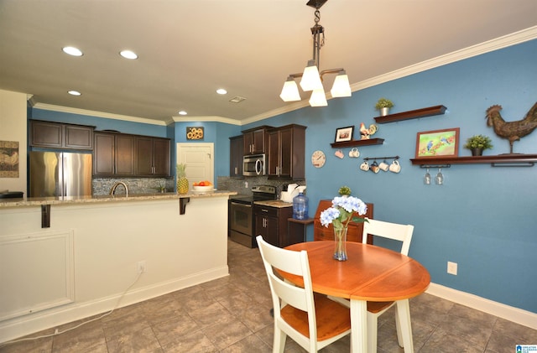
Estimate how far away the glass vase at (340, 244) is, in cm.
158.2
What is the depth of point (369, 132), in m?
3.146
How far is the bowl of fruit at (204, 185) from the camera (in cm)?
286.1
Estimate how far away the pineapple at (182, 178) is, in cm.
266.8
